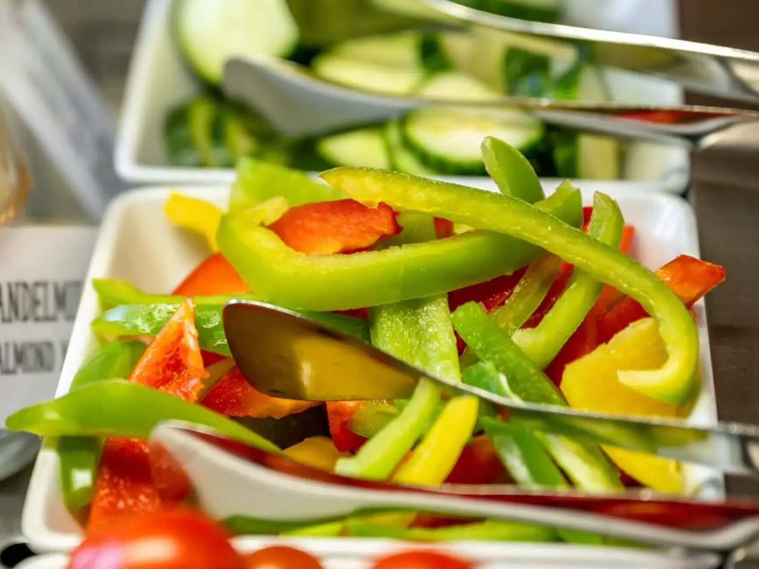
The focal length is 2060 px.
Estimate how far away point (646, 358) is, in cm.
48.8
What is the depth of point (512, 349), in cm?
48.7
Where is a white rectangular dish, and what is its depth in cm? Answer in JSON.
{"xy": [177, 254], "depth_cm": 57.7}
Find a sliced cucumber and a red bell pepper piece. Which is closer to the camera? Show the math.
Sliced cucumber: pixel (235, 8), depth: about 68.8 cm
Red bell pepper piece: pixel (335, 227), depth: about 51.6 cm
Comparison: 51.6 < 68.8
Closer to the camera: red bell pepper piece
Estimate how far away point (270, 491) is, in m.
0.462
